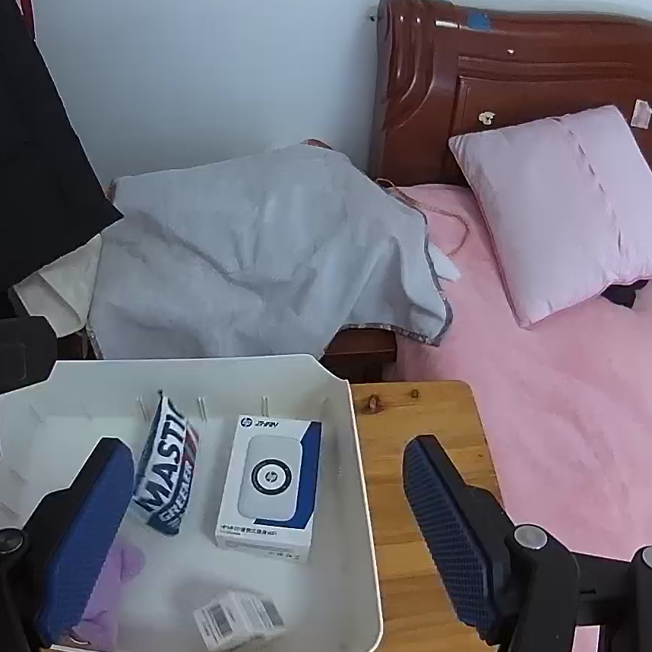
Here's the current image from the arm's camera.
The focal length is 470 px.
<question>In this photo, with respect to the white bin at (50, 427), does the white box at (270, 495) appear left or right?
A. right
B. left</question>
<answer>A</answer>
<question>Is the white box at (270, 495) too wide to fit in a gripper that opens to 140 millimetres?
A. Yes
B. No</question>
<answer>B</answer>
